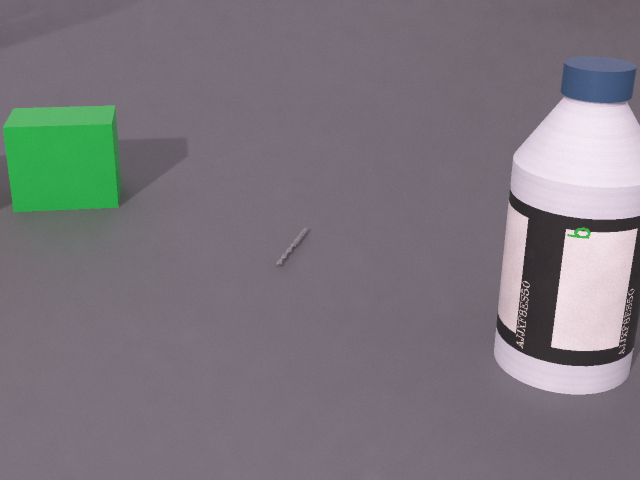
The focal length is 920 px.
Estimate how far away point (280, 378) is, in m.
0.432
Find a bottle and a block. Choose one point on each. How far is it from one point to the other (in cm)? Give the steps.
Bottle: at (574, 238), depth ≈ 39.3 cm
Block: at (63, 158), depth ≈ 60.9 cm
Offset in the image plane ≈ 28.2 cm
Depth offset = 60.9 − 39.3 = 21.6 cm
Straight-line distance = √(offset in the image plane² + depth offset²) = √(28.2² + 21.6²) = 35.5 cm
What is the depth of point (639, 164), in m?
0.387
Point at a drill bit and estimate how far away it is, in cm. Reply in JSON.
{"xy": [292, 246], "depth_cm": 56.3}
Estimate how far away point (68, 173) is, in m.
0.613
